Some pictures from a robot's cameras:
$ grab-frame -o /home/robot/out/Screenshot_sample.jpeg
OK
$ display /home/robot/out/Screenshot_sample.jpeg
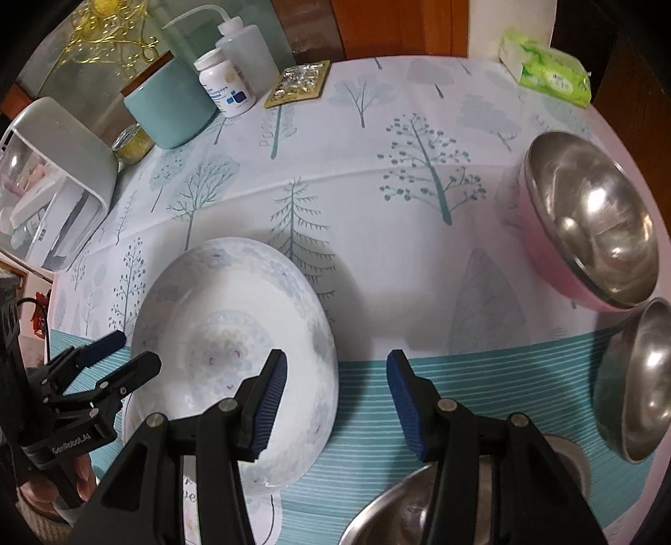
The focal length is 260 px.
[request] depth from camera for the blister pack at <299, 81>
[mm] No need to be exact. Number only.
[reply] 249
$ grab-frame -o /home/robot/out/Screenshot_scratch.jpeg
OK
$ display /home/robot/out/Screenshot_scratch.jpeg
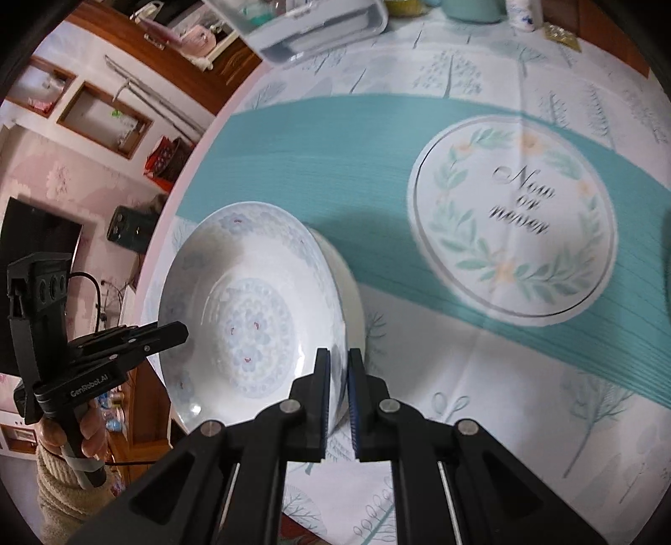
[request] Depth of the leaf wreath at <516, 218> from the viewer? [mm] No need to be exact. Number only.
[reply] 162
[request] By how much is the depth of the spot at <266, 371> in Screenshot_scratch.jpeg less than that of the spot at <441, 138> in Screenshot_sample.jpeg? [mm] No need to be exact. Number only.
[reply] 35
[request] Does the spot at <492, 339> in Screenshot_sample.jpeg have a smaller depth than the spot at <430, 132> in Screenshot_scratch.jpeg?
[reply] yes
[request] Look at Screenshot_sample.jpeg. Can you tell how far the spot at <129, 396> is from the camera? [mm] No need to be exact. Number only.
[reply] 185
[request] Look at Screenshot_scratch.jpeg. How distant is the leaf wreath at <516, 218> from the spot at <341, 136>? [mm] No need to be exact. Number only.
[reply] 201
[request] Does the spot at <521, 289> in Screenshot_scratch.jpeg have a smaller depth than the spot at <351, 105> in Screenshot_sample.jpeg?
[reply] yes
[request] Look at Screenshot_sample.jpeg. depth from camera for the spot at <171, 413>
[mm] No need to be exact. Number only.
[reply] 160
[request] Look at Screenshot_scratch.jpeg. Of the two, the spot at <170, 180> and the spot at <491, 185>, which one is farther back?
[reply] spot at <170, 180>
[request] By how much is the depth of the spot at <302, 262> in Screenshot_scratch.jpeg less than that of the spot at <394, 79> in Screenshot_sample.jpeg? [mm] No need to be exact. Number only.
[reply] 74
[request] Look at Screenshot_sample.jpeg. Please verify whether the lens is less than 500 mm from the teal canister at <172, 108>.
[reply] yes
